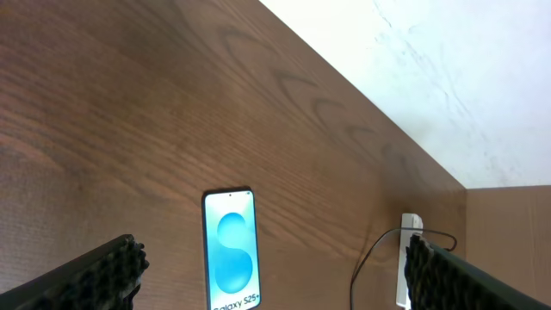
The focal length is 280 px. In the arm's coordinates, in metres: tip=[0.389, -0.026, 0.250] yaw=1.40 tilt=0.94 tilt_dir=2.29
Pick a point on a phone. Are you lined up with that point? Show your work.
Phone: at (230, 250)
Going straight down, the gripper lands at: (112, 227)
Offset right in the picture ≈ 0.136 m
Offset up in the picture ≈ -0.029 m
Picture right, in the arm's axes = (cos(yaw), sin(yaw)) = (cos(1.40), sin(1.40)) = (0.170, 0.985)
Picture up, in the arm's axes = (-sin(yaw), cos(yaw)) = (-0.985, 0.170)
Move = offset right × picture right + offset up × picture up = 0.136 × (0.170, 0.985) + (-0.029) × (-0.985, 0.170) = (0.052, 0.129) m
Goal = tip + move = (0.389, -0.026) + (0.052, 0.129) = (0.441, 0.103) m
Distance to move = √(0.052² + 0.129²) = 0.139 m
Lined up (within 0.02 m)? 0.139 ≥ 0.02, so no
